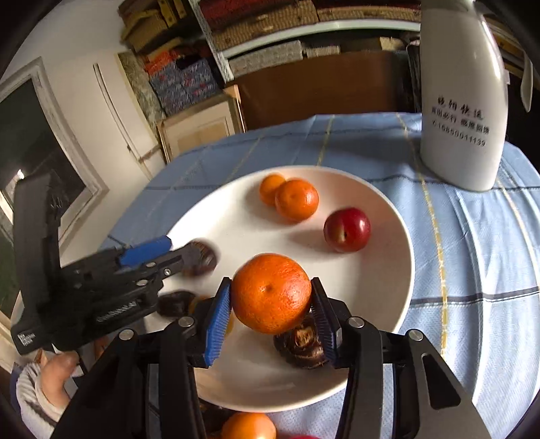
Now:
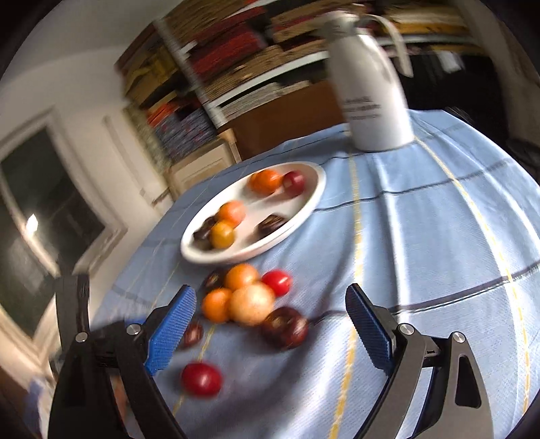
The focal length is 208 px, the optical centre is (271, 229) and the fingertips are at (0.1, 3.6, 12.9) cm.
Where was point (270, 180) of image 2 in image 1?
[305, 205]
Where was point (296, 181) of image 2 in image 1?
[359, 233]
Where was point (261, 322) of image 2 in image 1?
out of view
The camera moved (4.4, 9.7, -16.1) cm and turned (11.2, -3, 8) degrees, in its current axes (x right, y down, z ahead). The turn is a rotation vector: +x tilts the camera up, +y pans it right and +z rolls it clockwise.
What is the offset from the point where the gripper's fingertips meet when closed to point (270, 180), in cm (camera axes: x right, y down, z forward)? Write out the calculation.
In image 1: (305, 205)
Lens distortion: small
Without the rotation = (305, 205) rotated by (-11.2, 3, -8) degrees = (315, 240)
Disparity in y = 240 − 180 = 60 px
Pixels from centre = 240 − 229 = 11 px
Depth = (focal length × move down − pixels from centre × move ahead) / disparity = (208 × 9.7 − 11 × (-16.1)) / 60 = (2017.6 − (-177.1)) / 60 = 2194.7 / 60 = 36.6 cm
Right of the camera ≈ -0.2 cm
Down from the camera ≈ -8.8 cm
Offset = (right, down, depth) − fingertips = (-0.2, -8.8, 36.6) − (0.1, 3.6, 12.9) = (-0.3, -12.4, 23.7) cm
Would closing now pinch that exact spot? no
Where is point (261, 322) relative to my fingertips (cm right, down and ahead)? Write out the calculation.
In image 1: out of view, so can't triangulate
Estimated depth ≈ 17.3 cm
Right of the camera ≈ -0.9 cm
Down from the camera ≈ 8.3 cm
Offset = (right, down, depth) − fingertips = (-0.9, 8.3, 17.3) − (0.1, 3.6, 12.9) = (-1.0, 4.7, 4.4) cm
Would closing now pinch that exact spot? no
